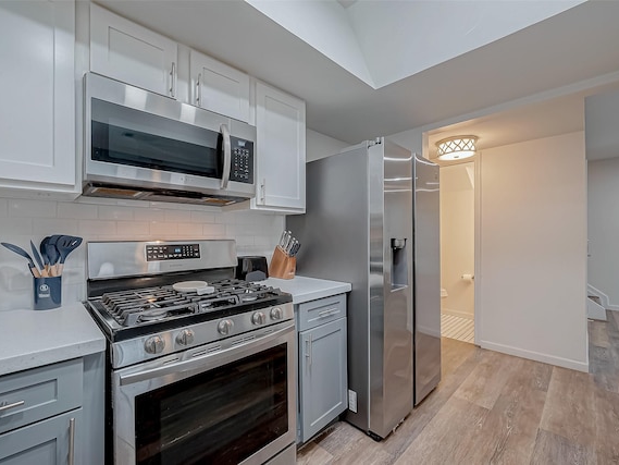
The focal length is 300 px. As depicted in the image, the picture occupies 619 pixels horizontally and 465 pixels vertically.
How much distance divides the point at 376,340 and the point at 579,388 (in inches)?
76.6

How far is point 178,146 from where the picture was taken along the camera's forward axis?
4.75ft

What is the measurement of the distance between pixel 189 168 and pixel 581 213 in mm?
3354

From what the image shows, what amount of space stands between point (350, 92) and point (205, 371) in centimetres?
191

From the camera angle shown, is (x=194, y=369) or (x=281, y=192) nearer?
(x=194, y=369)

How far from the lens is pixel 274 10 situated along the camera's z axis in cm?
139

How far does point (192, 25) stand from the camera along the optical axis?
140 cm

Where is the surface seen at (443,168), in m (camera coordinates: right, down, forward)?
(1.83, -0.88, 4.17)

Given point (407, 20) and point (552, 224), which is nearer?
point (407, 20)

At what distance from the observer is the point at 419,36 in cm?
179

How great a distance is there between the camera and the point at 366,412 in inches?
73.1

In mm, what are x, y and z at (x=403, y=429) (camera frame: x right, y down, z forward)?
(596, 1264, 1936)

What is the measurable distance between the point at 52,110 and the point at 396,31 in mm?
1855

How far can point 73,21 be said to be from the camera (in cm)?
119

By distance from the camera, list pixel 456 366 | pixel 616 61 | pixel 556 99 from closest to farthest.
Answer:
pixel 616 61 < pixel 556 99 < pixel 456 366

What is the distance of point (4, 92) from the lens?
1041 mm

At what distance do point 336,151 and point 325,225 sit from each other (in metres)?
1.30

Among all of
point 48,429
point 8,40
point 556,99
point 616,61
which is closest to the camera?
point 48,429

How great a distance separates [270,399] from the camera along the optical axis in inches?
56.9

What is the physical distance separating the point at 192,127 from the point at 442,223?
4.19 meters

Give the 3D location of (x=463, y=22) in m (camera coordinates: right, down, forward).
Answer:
(0.82, -1.12, 1.62)

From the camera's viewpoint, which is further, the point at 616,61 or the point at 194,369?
the point at 616,61

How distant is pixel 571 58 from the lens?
1699 mm
